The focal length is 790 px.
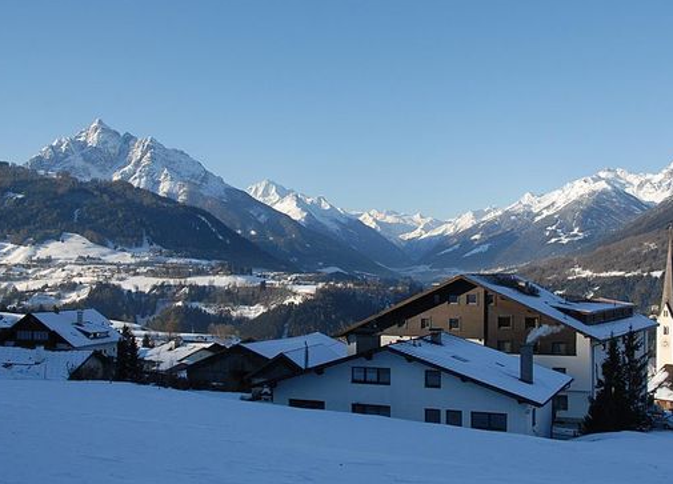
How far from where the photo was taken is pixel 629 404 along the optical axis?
3432cm

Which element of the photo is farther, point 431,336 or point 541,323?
point 541,323

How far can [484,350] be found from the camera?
1563 inches

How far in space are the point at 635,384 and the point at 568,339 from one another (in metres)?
13.4

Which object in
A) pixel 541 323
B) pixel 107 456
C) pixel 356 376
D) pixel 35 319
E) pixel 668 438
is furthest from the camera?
pixel 35 319

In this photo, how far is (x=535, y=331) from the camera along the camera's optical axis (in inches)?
2023

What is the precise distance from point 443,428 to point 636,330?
130 ft

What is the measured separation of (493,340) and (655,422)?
37.9ft

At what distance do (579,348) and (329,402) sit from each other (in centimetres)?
2263

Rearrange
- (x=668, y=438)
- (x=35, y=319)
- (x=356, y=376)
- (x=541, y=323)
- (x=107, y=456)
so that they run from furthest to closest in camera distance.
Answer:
(x=35, y=319) → (x=541, y=323) → (x=356, y=376) → (x=668, y=438) → (x=107, y=456)

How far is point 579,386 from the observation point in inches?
1930

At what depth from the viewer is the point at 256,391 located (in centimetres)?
4044

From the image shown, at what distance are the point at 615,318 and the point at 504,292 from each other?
1450cm

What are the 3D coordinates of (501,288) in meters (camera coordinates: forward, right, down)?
(53.97, 11.41, 3.22)

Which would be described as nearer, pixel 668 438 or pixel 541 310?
pixel 668 438

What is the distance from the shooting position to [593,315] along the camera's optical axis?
55010mm

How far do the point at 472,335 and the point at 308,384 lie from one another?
2187 centimetres

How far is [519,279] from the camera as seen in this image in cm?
5878

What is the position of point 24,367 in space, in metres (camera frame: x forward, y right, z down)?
(50.28, -19.52, 7.85)

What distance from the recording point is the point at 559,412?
158 ft

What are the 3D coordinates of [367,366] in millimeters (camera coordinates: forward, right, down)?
(33381, 1304, 5254)

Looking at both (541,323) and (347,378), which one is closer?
(347,378)

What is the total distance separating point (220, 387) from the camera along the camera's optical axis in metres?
55.4
